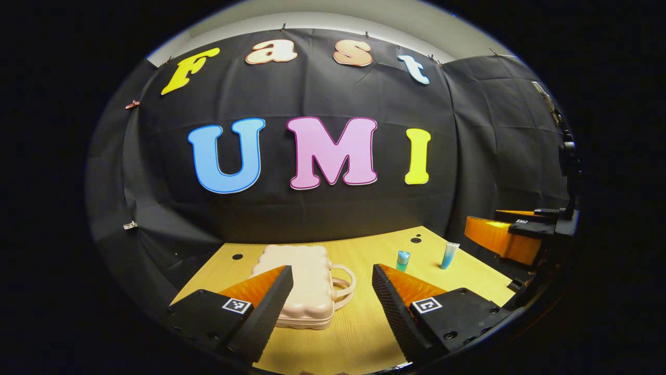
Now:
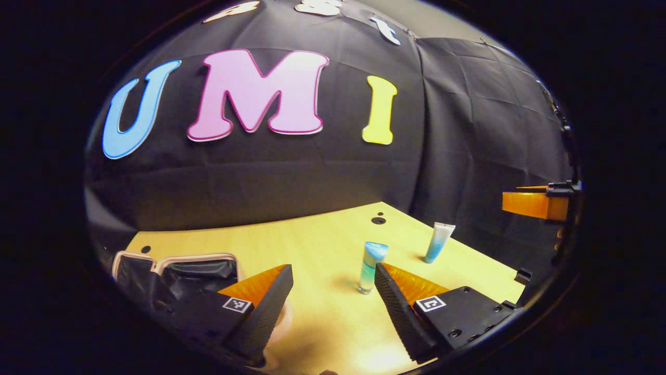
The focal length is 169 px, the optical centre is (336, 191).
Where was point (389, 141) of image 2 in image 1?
[425, 181]
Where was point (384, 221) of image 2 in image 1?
[420, 240]
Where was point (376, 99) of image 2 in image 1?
[414, 149]
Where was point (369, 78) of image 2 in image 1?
[408, 131]
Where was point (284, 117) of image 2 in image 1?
[353, 173]
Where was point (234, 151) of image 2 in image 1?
[321, 195]
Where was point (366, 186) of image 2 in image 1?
[409, 215]
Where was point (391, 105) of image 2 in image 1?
[426, 151]
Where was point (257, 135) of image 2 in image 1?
[336, 185]
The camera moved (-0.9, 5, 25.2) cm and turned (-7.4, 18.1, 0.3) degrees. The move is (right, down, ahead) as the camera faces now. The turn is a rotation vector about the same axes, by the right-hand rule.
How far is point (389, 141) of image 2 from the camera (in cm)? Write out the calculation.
Same point in image 1: (425, 181)
Lens distortion: too large to triangulate
Estimated depth: about 61.0 cm
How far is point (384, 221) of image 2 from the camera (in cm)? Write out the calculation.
Same point in image 1: (420, 240)
Lens distortion: too large to triangulate
Estimated depth: about 58.1 cm
